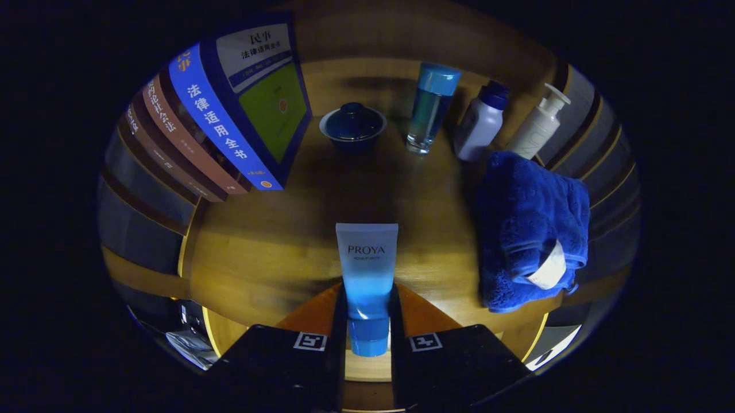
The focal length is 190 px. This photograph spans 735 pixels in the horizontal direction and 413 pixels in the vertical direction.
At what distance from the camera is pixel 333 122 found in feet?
0.592

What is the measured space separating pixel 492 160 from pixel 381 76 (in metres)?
0.180

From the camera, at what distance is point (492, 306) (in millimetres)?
126

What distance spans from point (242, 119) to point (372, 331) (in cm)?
20.6

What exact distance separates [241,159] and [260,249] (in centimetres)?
10.7

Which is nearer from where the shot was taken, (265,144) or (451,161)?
(265,144)

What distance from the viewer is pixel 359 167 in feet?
0.700

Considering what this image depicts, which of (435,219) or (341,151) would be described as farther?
(341,151)

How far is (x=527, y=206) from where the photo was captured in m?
0.112

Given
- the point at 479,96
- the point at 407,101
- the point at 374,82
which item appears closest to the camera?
the point at 479,96

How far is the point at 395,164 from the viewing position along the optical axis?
8.49 inches

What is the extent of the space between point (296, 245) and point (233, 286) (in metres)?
0.099

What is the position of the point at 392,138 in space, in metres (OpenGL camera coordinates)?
(0.027, 0.116, -0.233)

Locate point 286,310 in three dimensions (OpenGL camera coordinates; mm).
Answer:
(-84, -109, -147)

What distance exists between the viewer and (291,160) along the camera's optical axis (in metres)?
0.211

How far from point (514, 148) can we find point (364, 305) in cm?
28.7

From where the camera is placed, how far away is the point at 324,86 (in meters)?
0.193

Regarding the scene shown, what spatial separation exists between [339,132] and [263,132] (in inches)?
3.12

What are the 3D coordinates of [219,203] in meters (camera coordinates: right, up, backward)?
(-0.207, 0.017, -0.192)

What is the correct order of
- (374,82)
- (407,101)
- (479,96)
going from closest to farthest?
(479,96) → (374,82) → (407,101)

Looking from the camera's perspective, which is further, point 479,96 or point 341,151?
point 341,151

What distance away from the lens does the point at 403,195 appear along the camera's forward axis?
199 millimetres

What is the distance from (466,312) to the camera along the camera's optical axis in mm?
146
